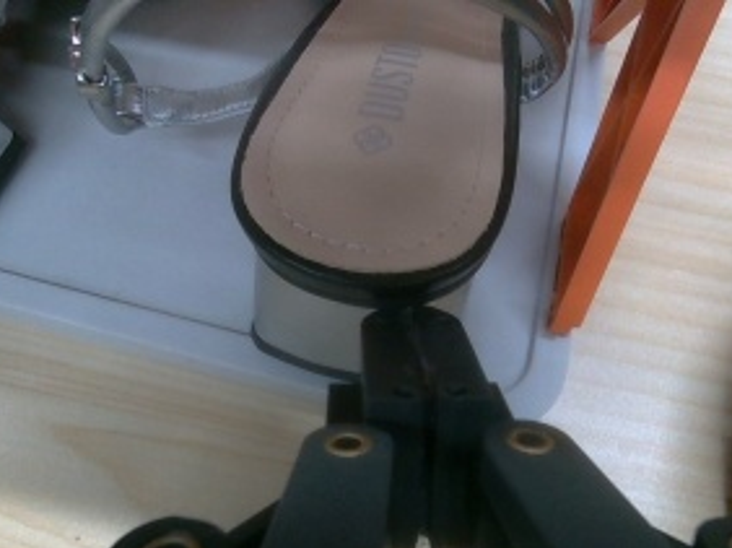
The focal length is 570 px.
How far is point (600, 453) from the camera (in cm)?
14.5
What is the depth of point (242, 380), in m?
0.146
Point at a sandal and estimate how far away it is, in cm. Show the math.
Position in the image: (377, 162)
Edge pixels: (255, 112), (504, 210)
Span in the image = sqrt((504 - 255)^2 + (210 - 112)^2) = 268 px
True span ≈ 4.5 cm
Depth = focal length * true span / span in the image = 570 * 4.5 / 268 = 9.6 cm
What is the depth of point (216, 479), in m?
0.141
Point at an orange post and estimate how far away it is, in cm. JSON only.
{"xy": [587, 248], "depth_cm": 12.9}
